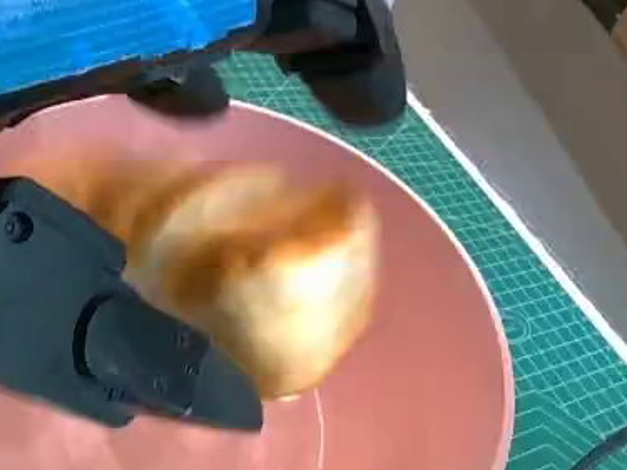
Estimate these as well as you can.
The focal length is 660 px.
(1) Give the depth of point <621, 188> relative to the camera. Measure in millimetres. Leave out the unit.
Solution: 1864
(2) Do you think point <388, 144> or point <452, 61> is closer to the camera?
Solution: point <388, 144>
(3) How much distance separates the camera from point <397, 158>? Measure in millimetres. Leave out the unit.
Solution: 432
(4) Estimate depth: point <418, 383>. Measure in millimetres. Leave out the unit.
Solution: 238
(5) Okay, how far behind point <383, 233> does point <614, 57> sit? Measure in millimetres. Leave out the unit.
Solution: 2218
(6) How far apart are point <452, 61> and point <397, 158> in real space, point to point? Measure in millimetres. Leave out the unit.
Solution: 1752
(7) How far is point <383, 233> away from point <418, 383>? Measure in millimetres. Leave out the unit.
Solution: 59
